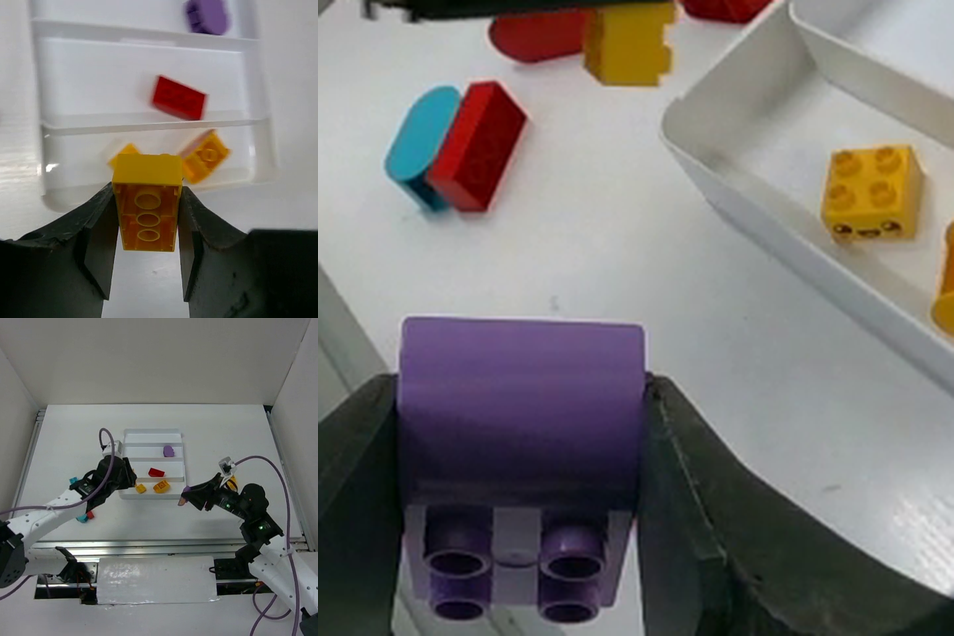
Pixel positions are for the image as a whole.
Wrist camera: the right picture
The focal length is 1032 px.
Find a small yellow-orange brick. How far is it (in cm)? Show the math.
Position in the image: (871, 189)
Opposite edges: (824, 192), (923, 192)
Apparent size = 923 - 824 = 99 px
Real size: about 3.7 cm
Distance = focal length * real size / apparent size = 1032 * 3.7 / 99 = 38.6 cm
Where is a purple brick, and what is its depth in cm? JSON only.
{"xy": [518, 394], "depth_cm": 13.1}
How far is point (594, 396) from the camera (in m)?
0.13
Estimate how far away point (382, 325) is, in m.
0.54
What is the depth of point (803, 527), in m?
0.09
